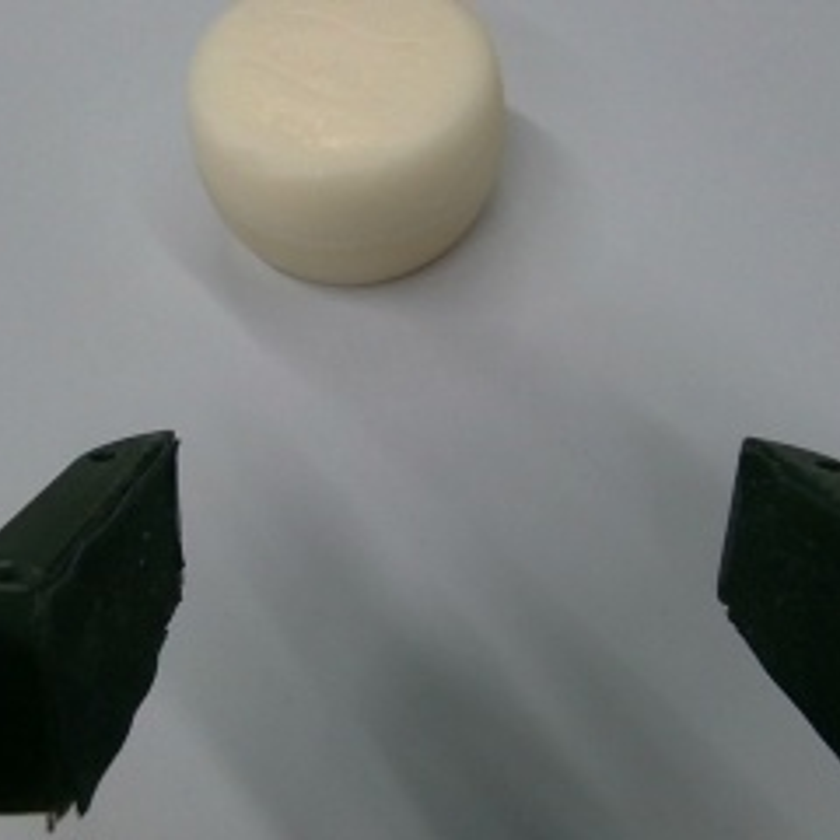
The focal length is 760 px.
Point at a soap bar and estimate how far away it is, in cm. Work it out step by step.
Position in the image: (344, 134)
Opposite edges: (194, 143), (502, 143)
Apparent size = 502 - 194 = 308 px
Real size: about 6.0 cm
Depth = focal length * real size / apparent size = 760 * 6.0 / 308 = 14.8 cm
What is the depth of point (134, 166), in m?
0.185
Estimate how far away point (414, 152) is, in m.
0.138
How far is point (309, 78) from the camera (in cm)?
14.5
